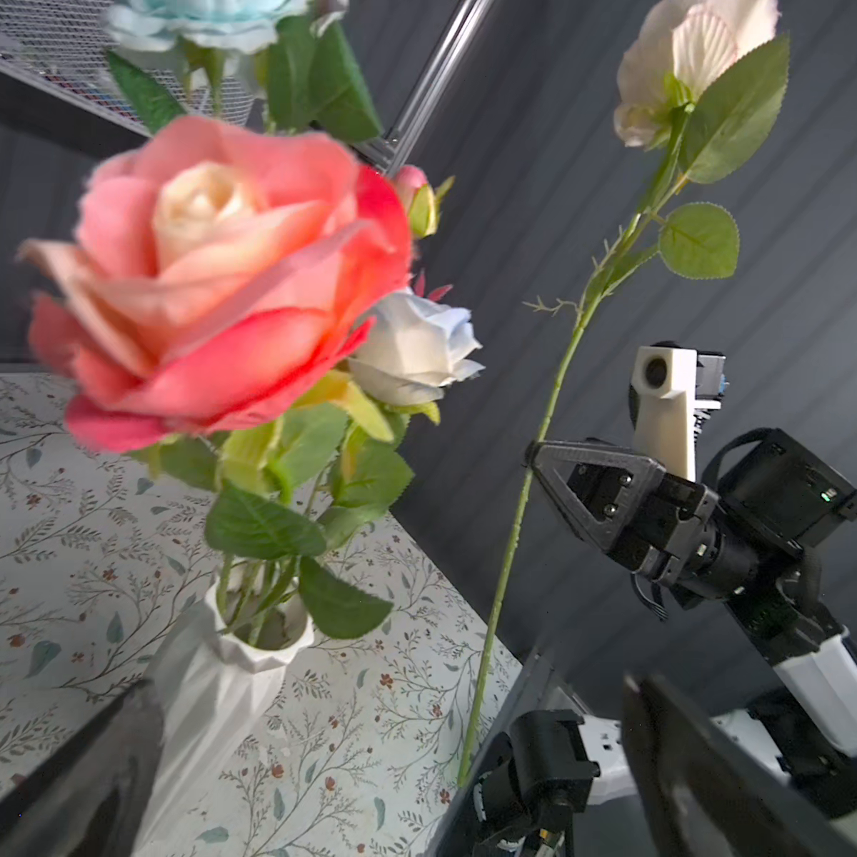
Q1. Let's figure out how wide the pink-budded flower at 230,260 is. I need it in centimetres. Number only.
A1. 6.3

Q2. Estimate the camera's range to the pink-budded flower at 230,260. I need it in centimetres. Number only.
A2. 8.2

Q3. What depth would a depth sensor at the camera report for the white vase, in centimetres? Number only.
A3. 27.6

